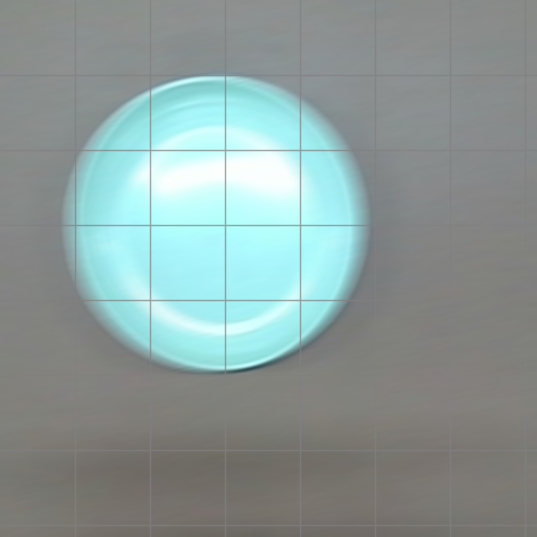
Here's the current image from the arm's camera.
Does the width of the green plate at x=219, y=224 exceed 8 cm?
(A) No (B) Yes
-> B
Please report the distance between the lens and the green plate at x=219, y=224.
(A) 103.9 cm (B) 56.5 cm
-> B
